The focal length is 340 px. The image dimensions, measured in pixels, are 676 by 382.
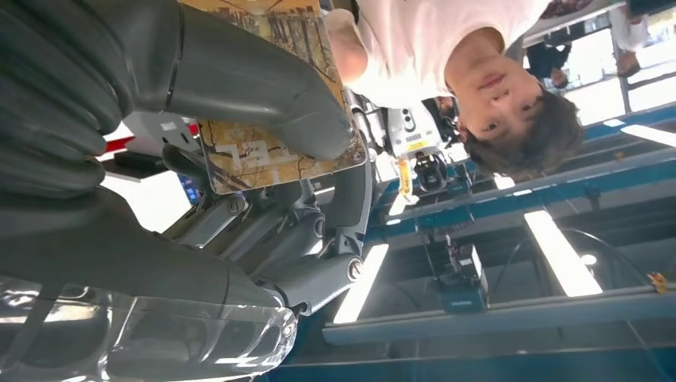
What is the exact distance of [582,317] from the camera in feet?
5.987

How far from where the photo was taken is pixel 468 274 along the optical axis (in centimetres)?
193.9

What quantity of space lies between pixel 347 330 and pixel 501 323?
3.364 ft

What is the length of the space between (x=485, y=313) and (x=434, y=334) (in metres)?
0.361

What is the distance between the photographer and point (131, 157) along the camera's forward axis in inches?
52.40

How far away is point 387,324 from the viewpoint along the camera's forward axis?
7.603ft

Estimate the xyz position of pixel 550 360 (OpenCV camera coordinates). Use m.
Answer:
(1.043, 0.810, 1.662)

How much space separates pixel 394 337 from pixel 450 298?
0.533 metres

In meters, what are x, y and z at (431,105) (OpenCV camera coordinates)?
(0.503, -0.482, 1.827)

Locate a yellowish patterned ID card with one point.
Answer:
[270,156]

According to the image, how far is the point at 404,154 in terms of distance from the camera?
1911mm

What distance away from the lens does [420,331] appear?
2.222 meters

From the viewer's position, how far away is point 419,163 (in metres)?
1.962

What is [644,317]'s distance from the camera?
5.591 feet

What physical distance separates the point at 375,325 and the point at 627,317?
55.08 inches
